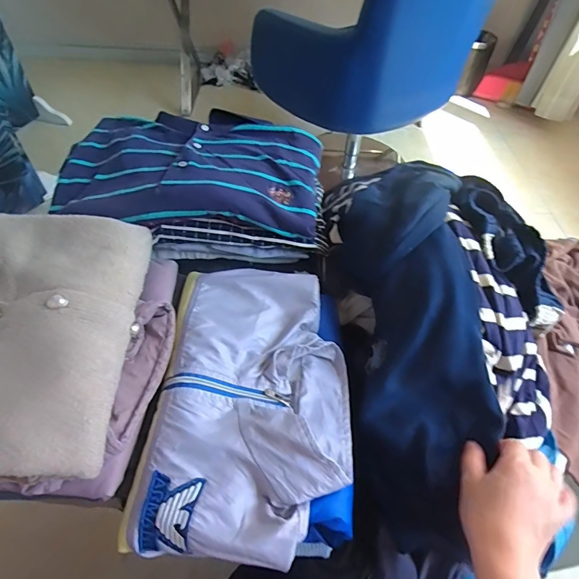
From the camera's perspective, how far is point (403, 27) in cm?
97.7

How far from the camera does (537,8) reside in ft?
6.18

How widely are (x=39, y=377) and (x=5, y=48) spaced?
1865 millimetres

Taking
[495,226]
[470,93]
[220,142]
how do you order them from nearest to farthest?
1. [495,226]
2. [220,142]
3. [470,93]

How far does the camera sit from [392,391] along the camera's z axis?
1.402 ft

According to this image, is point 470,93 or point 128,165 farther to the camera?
point 470,93

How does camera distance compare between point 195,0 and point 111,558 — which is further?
point 195,0

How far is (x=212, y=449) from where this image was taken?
1.189 feet

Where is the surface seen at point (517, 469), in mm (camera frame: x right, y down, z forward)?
(195, 153, 330)

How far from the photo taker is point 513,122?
6.332 ft

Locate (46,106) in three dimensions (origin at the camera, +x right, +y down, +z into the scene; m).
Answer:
(-1.065, -0.804, 1.698)

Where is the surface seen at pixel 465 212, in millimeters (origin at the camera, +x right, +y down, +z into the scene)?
(241, -106, 531)

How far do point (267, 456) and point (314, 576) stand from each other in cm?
14.1

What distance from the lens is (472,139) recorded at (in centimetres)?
182.7

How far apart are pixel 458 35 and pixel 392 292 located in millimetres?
992

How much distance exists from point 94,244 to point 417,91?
110.1 centimetres

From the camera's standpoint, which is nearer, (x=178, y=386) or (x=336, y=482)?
(x=336, y=482)

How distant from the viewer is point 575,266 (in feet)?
2.27

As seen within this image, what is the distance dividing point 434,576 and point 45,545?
764 mm

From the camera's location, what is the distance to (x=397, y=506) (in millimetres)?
398

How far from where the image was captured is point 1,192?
1.24m

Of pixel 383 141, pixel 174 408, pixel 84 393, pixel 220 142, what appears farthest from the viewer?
pixel 383 141

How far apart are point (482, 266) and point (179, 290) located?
0.37 metres
